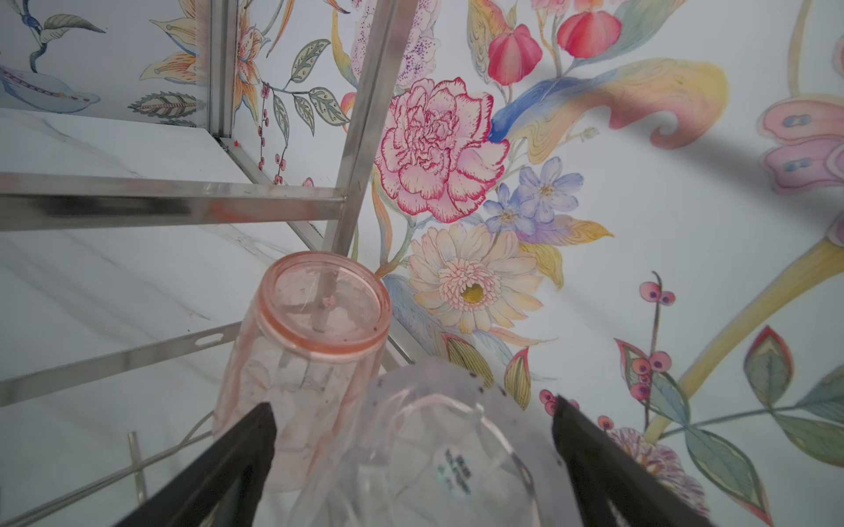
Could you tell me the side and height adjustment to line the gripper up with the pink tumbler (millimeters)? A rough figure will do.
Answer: left 35, then up 11
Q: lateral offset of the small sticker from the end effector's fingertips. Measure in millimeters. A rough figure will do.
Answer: right 13
